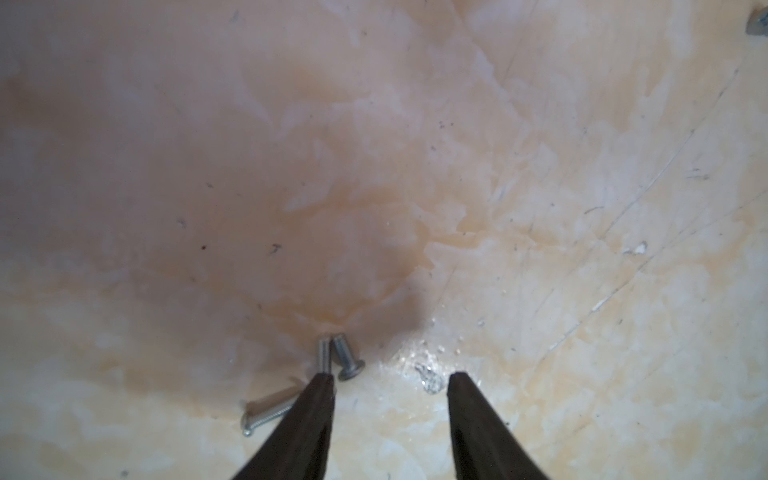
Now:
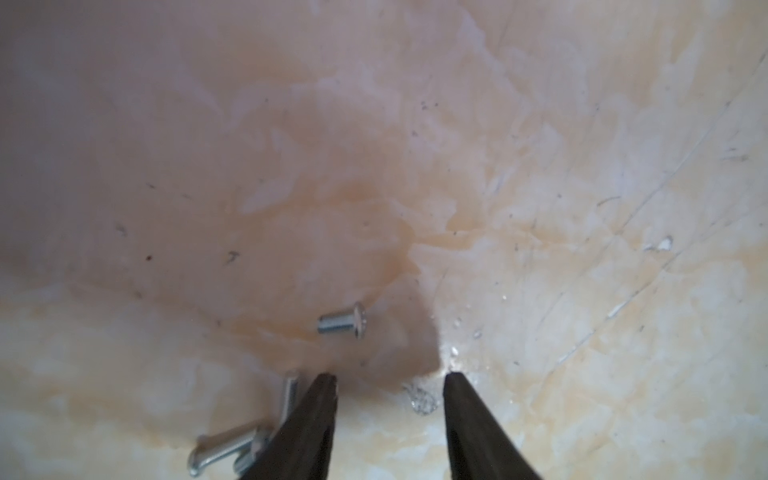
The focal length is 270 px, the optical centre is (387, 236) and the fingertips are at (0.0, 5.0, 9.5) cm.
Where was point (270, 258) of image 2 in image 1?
[307, 251]
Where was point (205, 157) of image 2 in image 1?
[257, 163]
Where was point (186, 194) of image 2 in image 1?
[238, 193]
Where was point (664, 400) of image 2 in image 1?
[639, 386]
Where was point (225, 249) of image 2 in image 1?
[269, 242]
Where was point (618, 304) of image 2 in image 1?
[600, 300]
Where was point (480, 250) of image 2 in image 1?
[485, 249]
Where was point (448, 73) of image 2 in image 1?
[462, 98]
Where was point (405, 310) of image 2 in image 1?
[419, 300]
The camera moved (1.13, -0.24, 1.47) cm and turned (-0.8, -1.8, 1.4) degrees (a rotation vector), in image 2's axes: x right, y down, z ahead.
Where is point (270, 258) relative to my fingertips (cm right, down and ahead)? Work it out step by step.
Same point in image 1: (307, 251)
Lens distortion: small
Corrected for the turn = (307, 251) rotated by (0.8, 1.8, -1.4) degrees = (317, 249)
Shift in x = 317 - 270 = 47 px
Pixels from centre = 317 - 387 = -70 px
Depth = (focal length * move right - pixels from centre * move ahead) / shift = (270 * 1.13 - (-70) * 1.47) / 47 = (305.1 - (-102.9)) / 47 = 408 / 47 = 8.7 cm
Right of the camera = (x - centre x) * depth / focal length = (270 - 387) * 8.7 / 270 = -3.8 cm
Down from the camera = (y - centre y) * depth / focal length = (258 - 236) * 8.7 / 270 = 0.7 cm
From the fingertips = (right, down, depth) - fingertips = (-3.8, 0.7, 8.7) - (0.0, 5.0, 9.5) = (-3.8, -4.3, -0.8) cm
Is that point where the fingertips would close? no
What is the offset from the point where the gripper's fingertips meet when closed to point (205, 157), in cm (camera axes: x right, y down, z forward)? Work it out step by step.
Same point in image 1: (257, 163)
Lens distortion: small
Corrected for the turn = (257, 163) rotated by (0.8, 1.8, -1.4) degrees = (265, 163)
Shift in x = 265 - 205 = 60 px
Pixels from centre = 265 - 387 = -122 px
Depth = (focal length * move right - pixels from centre * move ahead) / shift = (270 * 1.13 - (-122) * 1.47) / 60 = (305.1 - (-179.34)) / 60 = 484.44 / 60 = 8.1 cm
Right of the camera ~ -5.5 cm
Down from the camera ~ -2.2 cm
From the fingertips = (right, down, depth) - fingertips = (-5.5, -2.2, 8.1) - (0.0, 5.0, 9.5) = (-5.5, -7.2, -1.4) cm
Is that point where the fingertips would close? no
